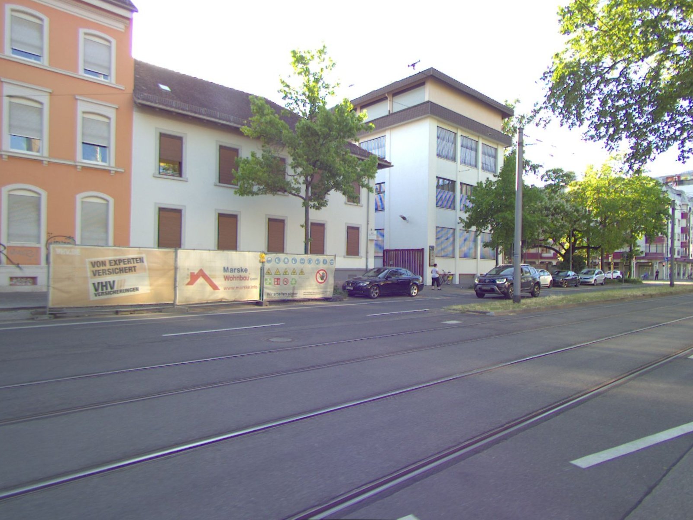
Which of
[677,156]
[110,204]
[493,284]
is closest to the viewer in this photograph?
[110,204]

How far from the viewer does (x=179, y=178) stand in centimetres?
1990

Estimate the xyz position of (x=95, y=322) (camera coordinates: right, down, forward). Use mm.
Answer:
(-5988, 1433, 10212)

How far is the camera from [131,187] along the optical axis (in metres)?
18.6

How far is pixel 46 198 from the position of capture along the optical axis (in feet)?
54.3

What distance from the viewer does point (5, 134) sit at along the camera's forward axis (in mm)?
15988

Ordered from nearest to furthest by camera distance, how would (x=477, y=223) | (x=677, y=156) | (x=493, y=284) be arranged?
(x=493, y=284)
(x=677, y=156)
(x=477, y=223)

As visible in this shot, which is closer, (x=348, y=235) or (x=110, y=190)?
(x=110, y=190)

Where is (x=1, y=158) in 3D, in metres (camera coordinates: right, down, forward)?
(-12.56, -3.55, 15.64)

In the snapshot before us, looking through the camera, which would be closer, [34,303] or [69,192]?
[34,303]

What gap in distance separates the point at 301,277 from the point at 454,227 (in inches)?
795

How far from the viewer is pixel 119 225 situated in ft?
59.9

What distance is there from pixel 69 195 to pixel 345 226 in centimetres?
1469

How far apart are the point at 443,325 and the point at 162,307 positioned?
29.2 feet

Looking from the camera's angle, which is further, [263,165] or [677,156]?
[677,156]

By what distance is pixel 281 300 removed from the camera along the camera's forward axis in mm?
17048

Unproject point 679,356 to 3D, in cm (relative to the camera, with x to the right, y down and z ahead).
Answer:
(552, 154, 703)

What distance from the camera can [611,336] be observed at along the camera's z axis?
9.03 metres

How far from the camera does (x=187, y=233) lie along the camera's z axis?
794 inches

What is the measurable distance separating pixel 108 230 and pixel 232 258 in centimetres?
655

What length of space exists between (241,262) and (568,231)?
4454 cm

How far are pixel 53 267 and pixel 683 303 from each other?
22349mm

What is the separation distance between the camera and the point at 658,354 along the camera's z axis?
7.29 m
